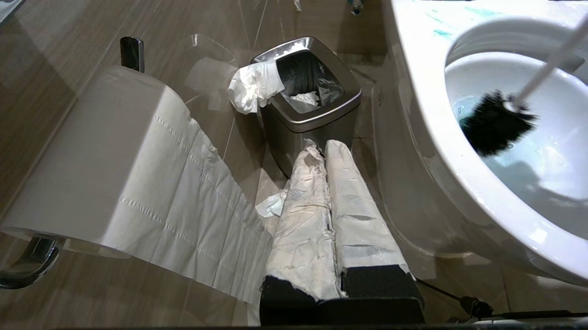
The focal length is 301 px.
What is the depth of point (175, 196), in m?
0.21
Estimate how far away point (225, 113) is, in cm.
57.5
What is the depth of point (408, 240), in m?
0.80
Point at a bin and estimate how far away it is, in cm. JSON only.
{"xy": [316, 115], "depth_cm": 58.9}
